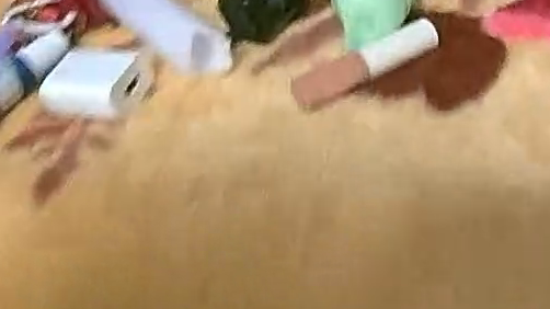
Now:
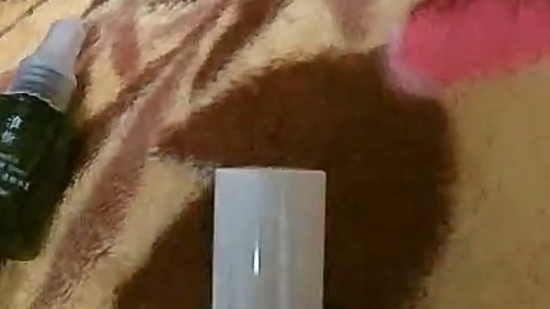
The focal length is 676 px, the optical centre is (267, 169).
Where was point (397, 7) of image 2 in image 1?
[492, 5]
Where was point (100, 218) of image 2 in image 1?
[314, 37]
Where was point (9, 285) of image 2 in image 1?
[241, 52]
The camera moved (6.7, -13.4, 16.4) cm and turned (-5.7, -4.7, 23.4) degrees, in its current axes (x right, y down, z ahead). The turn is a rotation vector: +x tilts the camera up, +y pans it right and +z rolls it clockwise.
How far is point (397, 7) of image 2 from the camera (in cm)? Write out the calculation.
In image 1: (492, 5)
Lens distortion: too large to triangulate
Depth ≈ 17.8 cm
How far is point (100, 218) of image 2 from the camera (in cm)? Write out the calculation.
In image 1: (314, 37)
Lens distortion: small
Without the rotation = (314, 37) rotated by (5.7, 4.7, -23.4) degrees = (298, -53)
Disparity in y = -53 − 218 = -271 px
Pixels from centre = -53 − 169 = -222 px
Depth = (focal length × move down − pixels from centre × move ahead) ÷ disparity = (676 × (-13.4) − (-222) × 16.4) ÷ (-271) = (-9058.4 − (-3640.8)) ÷ (-271) = -5417.6 ÷ (-271) = 20.0 cm
